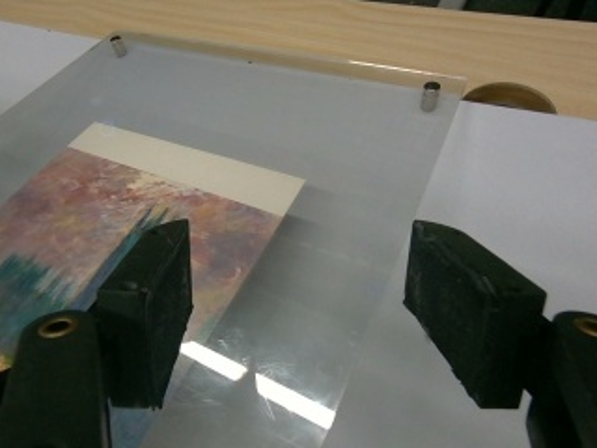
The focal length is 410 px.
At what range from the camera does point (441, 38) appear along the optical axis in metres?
0.267

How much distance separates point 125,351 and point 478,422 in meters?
0.129

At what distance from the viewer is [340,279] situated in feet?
0.583

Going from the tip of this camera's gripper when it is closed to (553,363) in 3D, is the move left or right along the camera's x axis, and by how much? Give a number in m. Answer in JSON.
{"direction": "right", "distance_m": 0.041}

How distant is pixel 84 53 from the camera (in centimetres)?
29.5

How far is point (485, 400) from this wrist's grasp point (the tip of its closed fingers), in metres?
0.055

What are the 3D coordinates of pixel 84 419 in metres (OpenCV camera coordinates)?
(-0.026, 0.024, 0.048)

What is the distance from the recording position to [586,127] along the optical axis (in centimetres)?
18.9

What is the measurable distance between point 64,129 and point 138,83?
0.058 m

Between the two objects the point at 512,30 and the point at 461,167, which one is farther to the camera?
the point at 512,30

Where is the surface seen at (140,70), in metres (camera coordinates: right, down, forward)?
(-0.109, -0.107, 0.272)

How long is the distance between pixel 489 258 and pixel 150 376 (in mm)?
68

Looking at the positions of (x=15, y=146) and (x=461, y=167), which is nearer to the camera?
(x=461, y=167)

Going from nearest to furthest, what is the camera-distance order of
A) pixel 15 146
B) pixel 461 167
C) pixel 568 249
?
pixel 568 249 < pixel 461 167 < pixel 15 146

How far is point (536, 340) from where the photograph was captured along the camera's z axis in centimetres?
7.4

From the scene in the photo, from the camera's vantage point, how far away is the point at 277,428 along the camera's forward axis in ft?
0.501

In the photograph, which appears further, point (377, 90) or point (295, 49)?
point (295, 49)

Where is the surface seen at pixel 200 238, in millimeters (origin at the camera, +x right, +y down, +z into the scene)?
(-39, 5, 156)

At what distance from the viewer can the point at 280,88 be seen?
0.240 metres

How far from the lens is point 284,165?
8.31 inches

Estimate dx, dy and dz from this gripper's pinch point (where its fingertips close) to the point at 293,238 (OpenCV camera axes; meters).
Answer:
(-0.002, -0.002, 0.078)

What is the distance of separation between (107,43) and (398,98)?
0.729ft

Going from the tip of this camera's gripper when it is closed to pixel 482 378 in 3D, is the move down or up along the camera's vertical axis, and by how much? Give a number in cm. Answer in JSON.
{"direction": "down", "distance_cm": 2.0}

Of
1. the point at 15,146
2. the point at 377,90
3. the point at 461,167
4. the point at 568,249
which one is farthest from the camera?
the point at 15,146

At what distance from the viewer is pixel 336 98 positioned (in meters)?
0.229

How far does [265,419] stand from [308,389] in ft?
0.066
